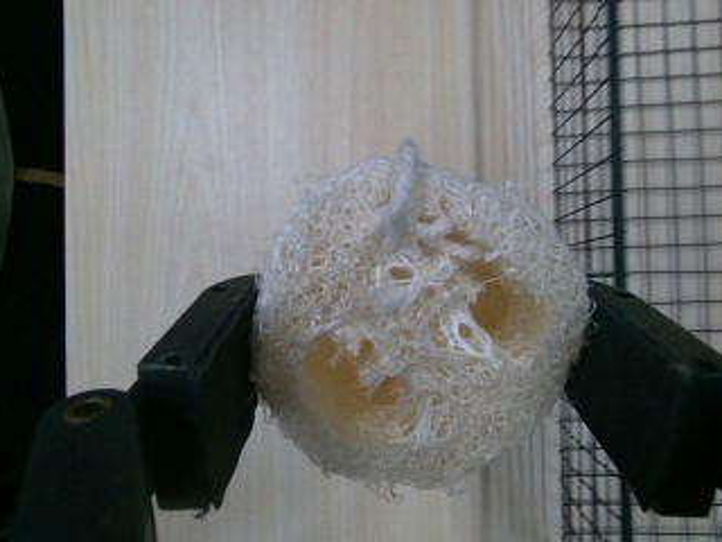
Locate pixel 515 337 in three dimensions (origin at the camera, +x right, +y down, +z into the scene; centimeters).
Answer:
(2.4, 1.0, 7.5)

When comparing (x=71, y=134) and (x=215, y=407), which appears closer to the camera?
(x=215, y=407)

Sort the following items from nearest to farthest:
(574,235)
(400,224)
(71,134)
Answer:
(400,224)
(574,235)
(71,134)

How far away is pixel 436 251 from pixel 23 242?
381 millimetres

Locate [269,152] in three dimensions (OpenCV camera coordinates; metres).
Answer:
(-0.045, -0.059, 0.244)

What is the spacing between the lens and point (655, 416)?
0.068 m

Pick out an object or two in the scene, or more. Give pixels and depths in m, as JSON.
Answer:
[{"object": "loofah", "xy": [411, 328], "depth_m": 0.072}]

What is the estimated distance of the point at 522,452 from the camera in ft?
0.751

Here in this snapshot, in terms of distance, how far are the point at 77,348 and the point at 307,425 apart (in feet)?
0.724

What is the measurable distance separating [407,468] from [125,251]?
218 millimetres

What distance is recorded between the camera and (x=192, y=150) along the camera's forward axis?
9.74 inches

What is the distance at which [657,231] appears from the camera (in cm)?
22.5

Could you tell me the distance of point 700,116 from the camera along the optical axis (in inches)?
8.85

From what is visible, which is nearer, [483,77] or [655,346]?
[655,346]

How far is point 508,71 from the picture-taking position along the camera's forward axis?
0.234 metres

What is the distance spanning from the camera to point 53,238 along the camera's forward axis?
359mm

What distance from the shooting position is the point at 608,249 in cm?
22.8

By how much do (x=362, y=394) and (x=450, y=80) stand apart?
0.657ft
